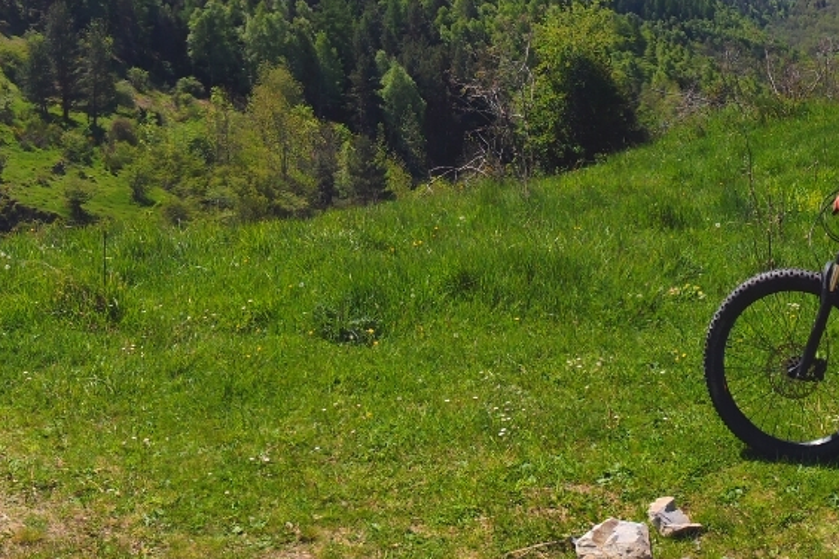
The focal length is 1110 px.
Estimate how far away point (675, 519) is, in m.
6.254
